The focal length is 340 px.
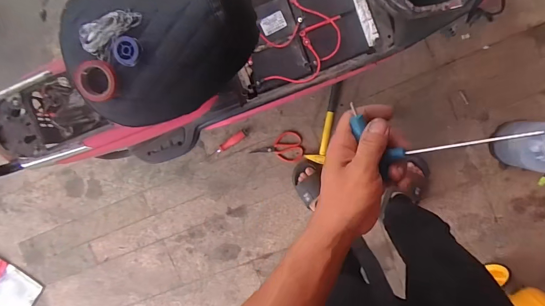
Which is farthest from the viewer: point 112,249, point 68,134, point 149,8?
point 112,249

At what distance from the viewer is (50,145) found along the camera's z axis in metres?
0.797

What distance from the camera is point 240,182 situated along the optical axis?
4.107ft

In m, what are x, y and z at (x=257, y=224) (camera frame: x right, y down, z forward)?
(-0.055, 0.264, 1.243)

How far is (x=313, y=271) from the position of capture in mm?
322

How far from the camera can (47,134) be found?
32.16 inches

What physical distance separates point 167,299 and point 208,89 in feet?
3.561

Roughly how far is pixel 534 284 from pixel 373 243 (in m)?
0.528

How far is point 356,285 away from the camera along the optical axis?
1.811 ft

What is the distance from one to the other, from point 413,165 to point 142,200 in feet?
3.250

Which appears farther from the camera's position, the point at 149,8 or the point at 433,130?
the point at 433,130

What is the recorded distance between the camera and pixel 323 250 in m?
0.317

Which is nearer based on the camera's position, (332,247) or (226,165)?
(332,247)

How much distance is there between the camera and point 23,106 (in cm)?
78.4

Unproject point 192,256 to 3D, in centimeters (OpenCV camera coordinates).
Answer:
(-30.2, 39.0, 128.3)

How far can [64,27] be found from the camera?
0.500m

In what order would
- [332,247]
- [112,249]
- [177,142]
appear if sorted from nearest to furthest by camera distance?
[332,247], [177,142], [112,249]

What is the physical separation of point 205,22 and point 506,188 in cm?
111.2

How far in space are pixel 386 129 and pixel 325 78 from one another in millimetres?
579

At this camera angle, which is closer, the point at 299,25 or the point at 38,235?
the point at 299,25

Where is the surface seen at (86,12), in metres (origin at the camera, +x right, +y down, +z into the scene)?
(-0.262, -0.199, 0.478)

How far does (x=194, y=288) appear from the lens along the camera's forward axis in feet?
4.288

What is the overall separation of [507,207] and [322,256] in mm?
1077
